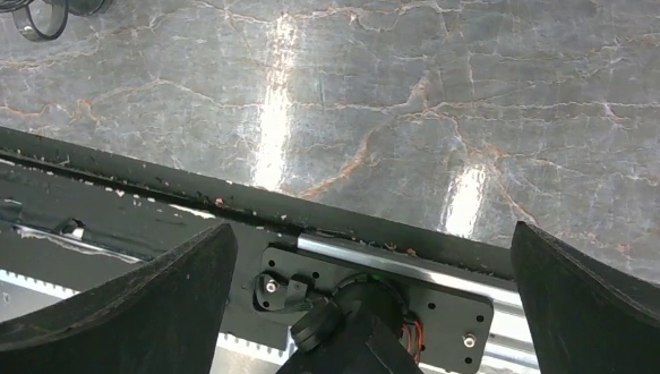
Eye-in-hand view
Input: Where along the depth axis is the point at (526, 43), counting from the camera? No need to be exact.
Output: about 34 cm
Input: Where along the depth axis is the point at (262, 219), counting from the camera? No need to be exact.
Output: about 44 cm
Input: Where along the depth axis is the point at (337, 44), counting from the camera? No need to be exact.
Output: about 38 cm
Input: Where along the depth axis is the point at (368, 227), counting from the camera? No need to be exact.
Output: about 42 cm
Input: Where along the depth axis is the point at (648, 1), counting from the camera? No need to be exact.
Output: about 31 cm
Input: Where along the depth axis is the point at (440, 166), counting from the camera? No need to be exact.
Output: about 38 cm
